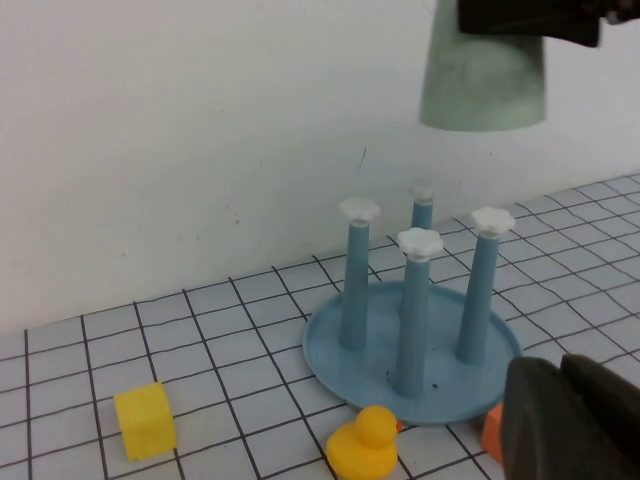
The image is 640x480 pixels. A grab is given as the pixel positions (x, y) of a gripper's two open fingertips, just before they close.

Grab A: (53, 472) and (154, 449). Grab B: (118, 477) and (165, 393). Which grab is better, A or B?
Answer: B

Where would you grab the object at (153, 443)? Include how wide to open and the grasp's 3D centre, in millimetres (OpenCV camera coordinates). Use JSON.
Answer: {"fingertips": [[107, 445], [184, 421]], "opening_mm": 57, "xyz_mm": [-131, 141, 460]}

